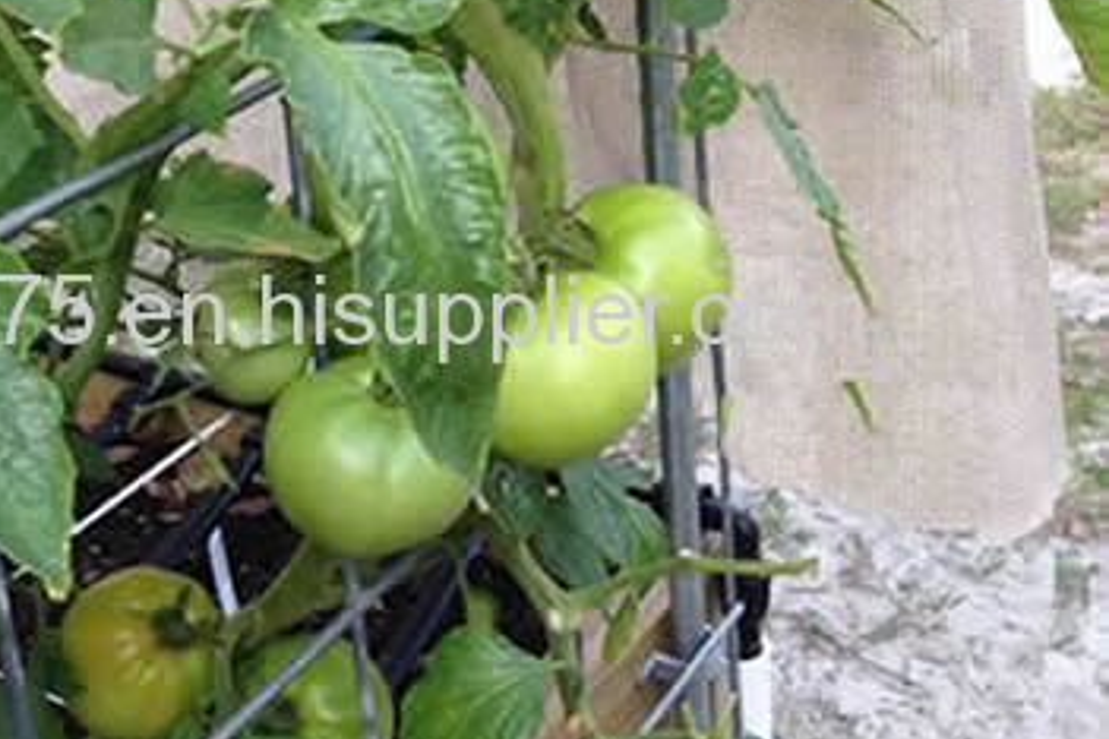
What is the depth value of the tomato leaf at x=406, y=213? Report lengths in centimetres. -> 85.6
